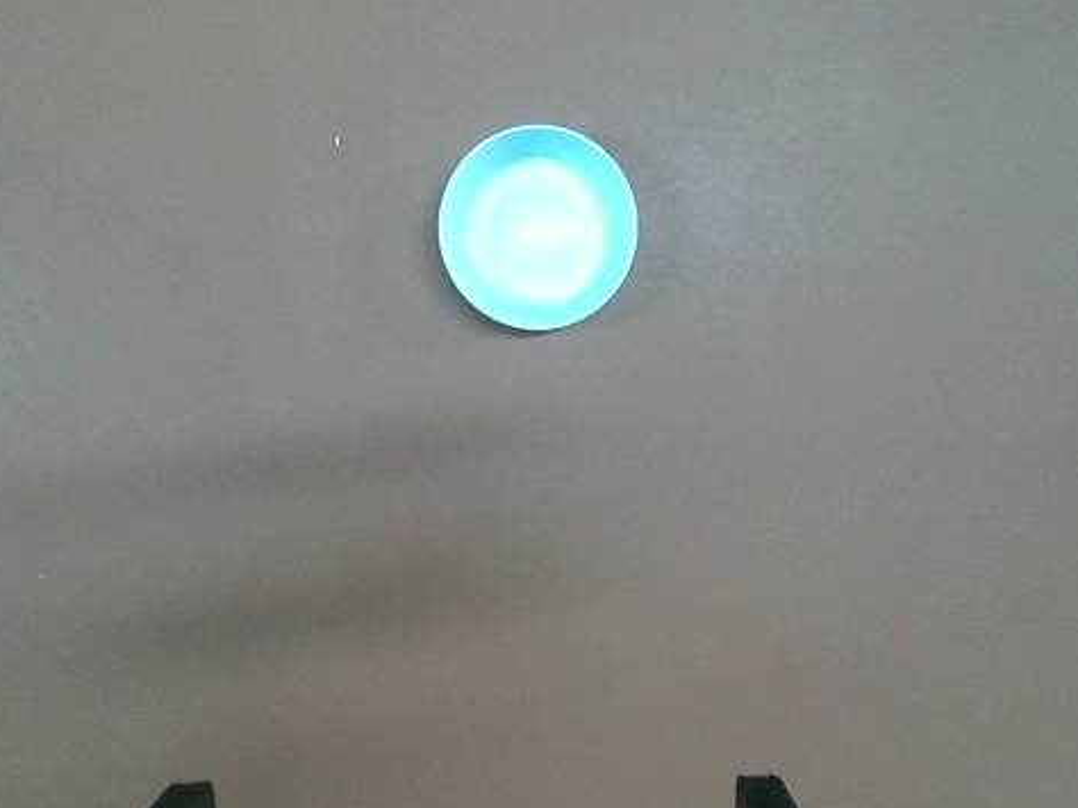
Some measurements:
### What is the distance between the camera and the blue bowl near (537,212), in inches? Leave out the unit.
21.9

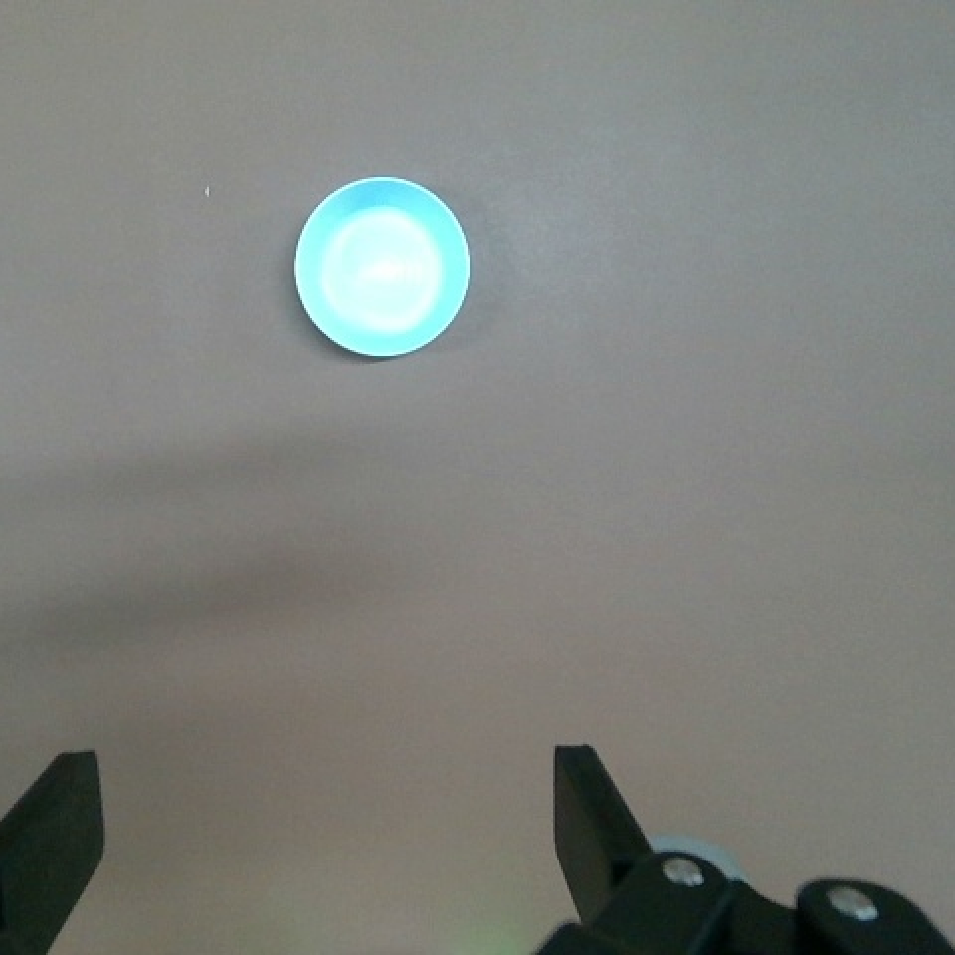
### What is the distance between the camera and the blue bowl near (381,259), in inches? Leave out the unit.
22.0

